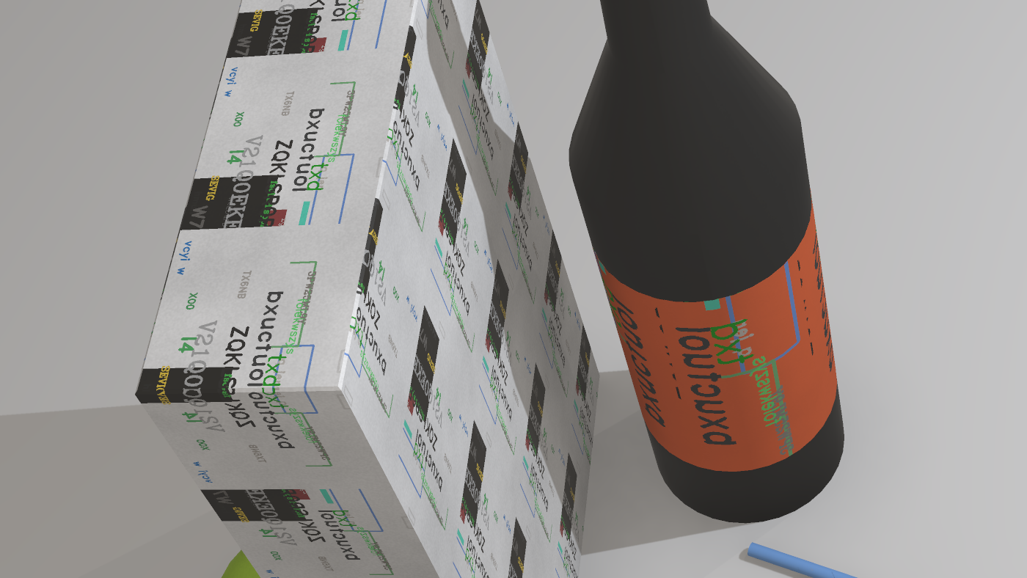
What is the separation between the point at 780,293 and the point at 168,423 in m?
0.227

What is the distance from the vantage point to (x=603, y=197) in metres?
0.597

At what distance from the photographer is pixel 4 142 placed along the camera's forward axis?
95.1 centimetres

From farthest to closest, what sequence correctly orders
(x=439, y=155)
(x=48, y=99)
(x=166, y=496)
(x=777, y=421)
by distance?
(x=48, y=99) > (x=166, y=496) > (x=777, y=421) > (x=439, y=155)

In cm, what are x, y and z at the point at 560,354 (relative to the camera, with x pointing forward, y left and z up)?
(71.8, -1.8, -2.5)

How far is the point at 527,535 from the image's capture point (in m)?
0.657

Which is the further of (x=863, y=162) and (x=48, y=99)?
(x=48, y=99)

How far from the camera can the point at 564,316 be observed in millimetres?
727

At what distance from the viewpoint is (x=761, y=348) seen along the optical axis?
0.645 meters

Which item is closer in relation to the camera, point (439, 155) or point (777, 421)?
point (439, 155)

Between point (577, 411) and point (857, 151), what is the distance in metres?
0.188

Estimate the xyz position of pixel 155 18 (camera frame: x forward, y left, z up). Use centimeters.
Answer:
(98.1, 18.6, 14.0)

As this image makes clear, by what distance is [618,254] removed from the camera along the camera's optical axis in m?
0.614

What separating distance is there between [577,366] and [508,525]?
12.9 cm

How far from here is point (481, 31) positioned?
2.021 feet

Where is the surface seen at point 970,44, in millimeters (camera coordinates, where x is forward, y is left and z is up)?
(854, -207, 111)

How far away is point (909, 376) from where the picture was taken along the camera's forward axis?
76.0 cm

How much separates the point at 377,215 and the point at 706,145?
0.122 meters

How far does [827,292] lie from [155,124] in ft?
1.152

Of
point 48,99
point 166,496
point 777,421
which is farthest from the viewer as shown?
point 48,99

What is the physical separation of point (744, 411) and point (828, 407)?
0.050 metres

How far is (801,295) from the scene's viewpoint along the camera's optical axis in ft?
2.103
